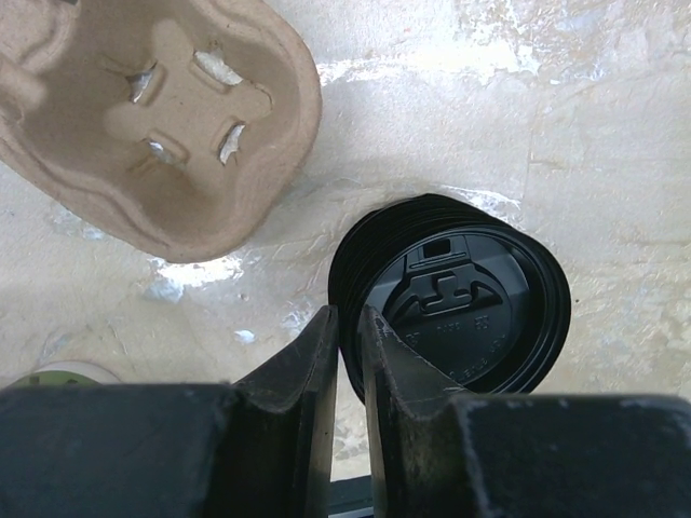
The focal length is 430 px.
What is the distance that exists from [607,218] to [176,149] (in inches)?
8.76

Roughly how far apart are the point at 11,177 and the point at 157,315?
0.09 meters

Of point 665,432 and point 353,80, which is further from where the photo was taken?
point 353,80

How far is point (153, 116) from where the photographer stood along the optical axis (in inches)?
7.58

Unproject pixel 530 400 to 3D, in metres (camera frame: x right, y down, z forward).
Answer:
(0.014, 0.011, 0.033)

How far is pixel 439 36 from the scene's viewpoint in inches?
7.60

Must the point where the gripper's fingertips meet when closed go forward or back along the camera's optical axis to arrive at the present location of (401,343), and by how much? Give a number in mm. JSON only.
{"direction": "back", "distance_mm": 42}

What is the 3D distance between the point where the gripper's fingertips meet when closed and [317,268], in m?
0.08

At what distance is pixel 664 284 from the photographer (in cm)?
24.0

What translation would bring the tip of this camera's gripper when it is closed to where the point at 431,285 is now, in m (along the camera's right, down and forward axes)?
(0.031, -0.010, 0.016)

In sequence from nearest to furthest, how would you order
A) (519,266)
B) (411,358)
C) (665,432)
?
(665,432)
(411,358)
(519,266)

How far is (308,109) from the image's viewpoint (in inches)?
6.23

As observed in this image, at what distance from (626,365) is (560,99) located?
163mm

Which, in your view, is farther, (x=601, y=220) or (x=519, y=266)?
(x=601, y=220)

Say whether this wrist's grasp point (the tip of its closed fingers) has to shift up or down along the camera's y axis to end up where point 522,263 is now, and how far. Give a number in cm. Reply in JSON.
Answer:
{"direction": "up", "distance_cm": 1.9}

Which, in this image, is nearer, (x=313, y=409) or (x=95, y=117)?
(x=313, y=409)

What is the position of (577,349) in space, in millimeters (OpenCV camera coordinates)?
(131, 49, 249)

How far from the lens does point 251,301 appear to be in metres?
0.22

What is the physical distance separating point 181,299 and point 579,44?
0.762 ft

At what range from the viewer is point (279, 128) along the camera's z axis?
0.552ft

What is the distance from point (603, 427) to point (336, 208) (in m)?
0.19

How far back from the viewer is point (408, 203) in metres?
0.21

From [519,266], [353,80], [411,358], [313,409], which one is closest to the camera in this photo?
[313,409]

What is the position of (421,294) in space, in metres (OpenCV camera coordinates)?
(0.026, 0.011, 0.166)

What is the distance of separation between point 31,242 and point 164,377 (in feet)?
0.31

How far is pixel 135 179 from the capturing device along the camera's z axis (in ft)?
0.56

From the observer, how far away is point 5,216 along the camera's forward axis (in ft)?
0.66
